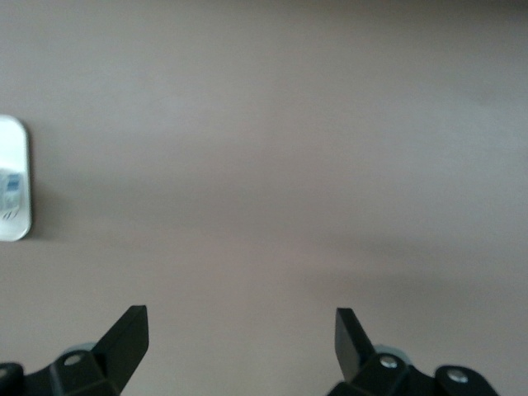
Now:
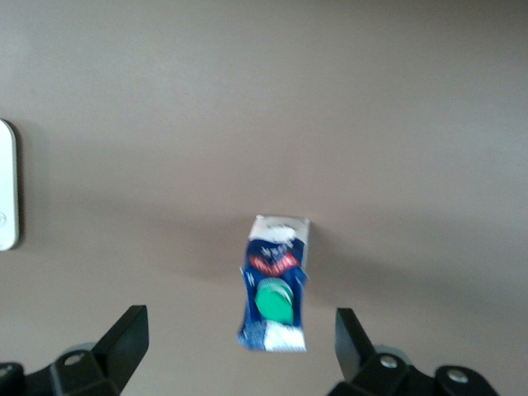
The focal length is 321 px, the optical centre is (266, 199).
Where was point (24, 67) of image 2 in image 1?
[36, 72]
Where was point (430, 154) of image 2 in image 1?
[384, 126]
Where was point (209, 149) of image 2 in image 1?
[208, 134]
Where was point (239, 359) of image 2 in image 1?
[243, 318]
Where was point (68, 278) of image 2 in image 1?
[79, 262]
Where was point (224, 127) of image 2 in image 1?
[220, 115]
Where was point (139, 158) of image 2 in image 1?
[145, 146]
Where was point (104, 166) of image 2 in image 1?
[113, 155]
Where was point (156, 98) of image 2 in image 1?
[160, 94]
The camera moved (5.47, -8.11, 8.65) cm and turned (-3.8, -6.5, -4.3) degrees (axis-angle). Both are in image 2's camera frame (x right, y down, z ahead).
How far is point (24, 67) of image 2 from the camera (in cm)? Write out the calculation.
In image 1: (36, 72)
Lens distortion: small
Without the rotation = (36, 72) rotated by (3.8, 6.5, 4.3) degrees = (92, 41)
Shift in x = 92 - 24 = 68 px
Pixels from centre = 92 - 266 = -174 px
Depth = (focal length · move right - pixels from centre · move ahead) / shift = (321 · 5.47 - (-174) · 8.65) / 68 = (1755.87 - (-1505.1)) / 68 = 3260.97 / 68 = 48.0 cm
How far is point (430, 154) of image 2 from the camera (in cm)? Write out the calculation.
In image 1: (384, 126)
Lens distortion: small
Without the rotation = (384, 126) rotated by (3.8, 6.5, 4.3) degrees = (436, 110)
Shift in y = 110 - 154 = -44 px
Pixels from centre = 110 - 199 = -89 px
Depth = (focal length · move down - pixels from centre · move ahead) / shift = (321 · (-8.11) - (-89) · 8.65) / (-44) = (-2603.31 - (-769.85)) / (-44) = -1833.46 / (-44) = 41.7 cm
